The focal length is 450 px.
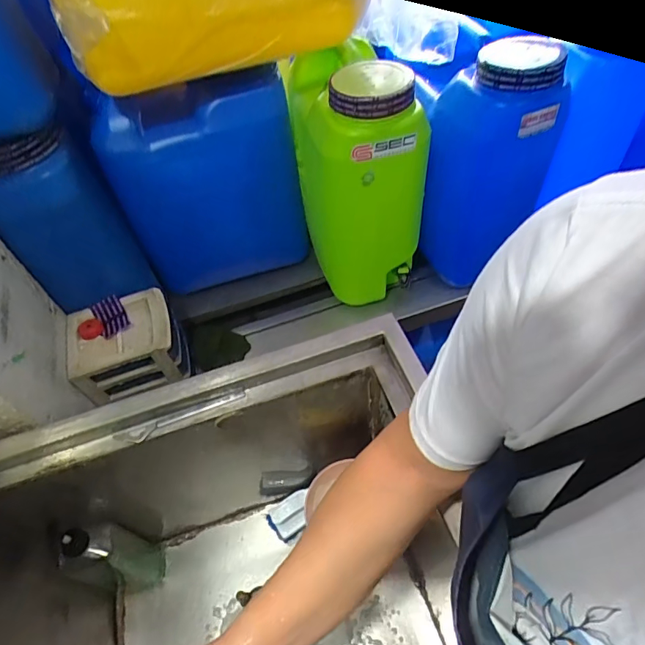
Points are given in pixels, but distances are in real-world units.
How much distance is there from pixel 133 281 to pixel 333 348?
1.612 feet

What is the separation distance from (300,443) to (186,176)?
0.59 meters

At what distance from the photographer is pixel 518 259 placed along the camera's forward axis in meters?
0.25

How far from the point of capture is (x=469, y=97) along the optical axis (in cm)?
70.0

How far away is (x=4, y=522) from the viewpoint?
1.954 feet

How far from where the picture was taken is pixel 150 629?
0.79 meters

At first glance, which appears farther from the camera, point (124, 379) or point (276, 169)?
point (276, 169)

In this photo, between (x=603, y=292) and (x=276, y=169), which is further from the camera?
(x=276, y=169)

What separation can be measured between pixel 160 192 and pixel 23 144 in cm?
23.9

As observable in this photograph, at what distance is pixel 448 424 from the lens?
316 mm

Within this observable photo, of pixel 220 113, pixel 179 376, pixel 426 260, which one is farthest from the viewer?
pixel 426 260

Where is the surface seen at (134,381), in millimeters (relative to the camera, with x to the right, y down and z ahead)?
(-326, 102, 788)

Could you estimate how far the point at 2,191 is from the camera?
647 mm

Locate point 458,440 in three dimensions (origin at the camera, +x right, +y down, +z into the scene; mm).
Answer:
(95, 82, 316)

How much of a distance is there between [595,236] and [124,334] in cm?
73.3

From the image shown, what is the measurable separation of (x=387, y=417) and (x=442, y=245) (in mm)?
436

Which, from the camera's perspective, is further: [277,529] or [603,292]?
[277,529]

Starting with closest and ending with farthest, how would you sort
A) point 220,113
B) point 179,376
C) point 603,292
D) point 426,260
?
1. point 603,292
2. point 220,113
3. point 179,376
4. point 426,260

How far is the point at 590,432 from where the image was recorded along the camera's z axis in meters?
0.21

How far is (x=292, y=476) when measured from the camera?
2.924 ft

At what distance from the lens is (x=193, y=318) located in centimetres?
100.3

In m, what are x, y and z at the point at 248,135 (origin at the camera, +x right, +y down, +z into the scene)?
(-0.127, -0.321, 0.781)

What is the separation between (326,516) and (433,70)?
0.74 metres
